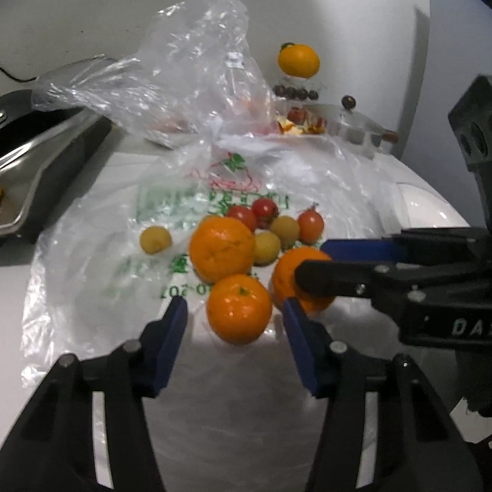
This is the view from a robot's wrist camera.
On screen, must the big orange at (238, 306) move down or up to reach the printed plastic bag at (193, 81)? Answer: Up.
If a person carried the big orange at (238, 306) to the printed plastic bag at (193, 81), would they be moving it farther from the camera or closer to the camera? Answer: Farther.
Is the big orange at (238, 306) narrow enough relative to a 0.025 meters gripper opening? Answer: No.
